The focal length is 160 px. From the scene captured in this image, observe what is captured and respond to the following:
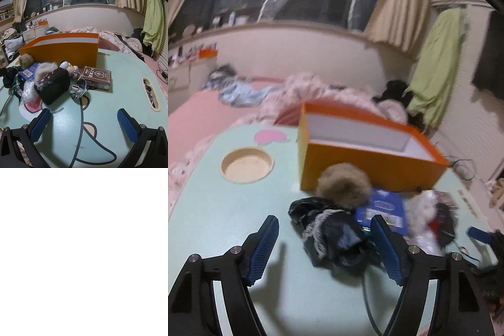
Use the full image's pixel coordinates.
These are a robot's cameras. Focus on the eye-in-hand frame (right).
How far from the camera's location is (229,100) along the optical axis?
720 millimetres

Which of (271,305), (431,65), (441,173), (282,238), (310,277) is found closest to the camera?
(271,305)

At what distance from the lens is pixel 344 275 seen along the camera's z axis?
117 millimetres

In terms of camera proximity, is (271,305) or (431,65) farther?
(431,65)

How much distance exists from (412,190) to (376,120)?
0.452ft

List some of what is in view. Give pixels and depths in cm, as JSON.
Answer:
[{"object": "brown fur ball", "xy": [342, 185], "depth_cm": 14.6}, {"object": "blue packet", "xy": [383, 209], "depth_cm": 16.4}]

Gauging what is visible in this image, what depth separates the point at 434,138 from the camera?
101.9 centimetres

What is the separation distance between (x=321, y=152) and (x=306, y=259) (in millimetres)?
100

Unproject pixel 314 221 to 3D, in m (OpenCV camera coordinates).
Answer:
(-0.016, 0.039, 0.110)

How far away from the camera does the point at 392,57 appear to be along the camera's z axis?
1124mm

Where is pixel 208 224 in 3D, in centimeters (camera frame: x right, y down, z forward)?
(-12.4, 5.4, 11.2)

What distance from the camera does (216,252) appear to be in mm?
96

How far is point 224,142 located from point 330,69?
127.1 centimetres

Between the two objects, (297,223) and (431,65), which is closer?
(297,223)

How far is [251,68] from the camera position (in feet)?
3.417

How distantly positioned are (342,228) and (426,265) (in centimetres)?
5.7

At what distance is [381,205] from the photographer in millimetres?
167

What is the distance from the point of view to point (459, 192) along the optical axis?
0.982 feet
